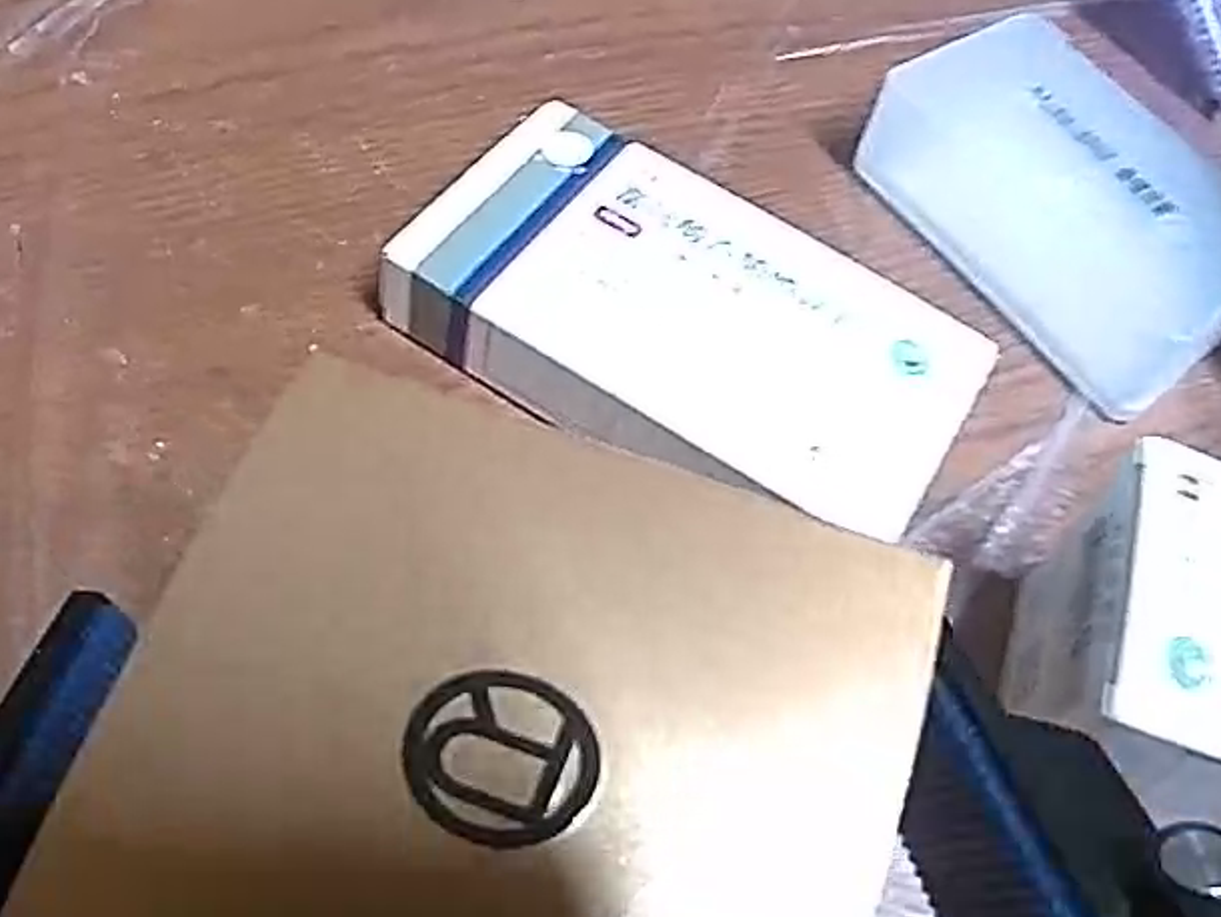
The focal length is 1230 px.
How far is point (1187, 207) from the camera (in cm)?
21.3
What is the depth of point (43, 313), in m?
0.208
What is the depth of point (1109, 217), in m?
0.209
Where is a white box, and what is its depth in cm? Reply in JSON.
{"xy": [609, 289], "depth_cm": 19.8}
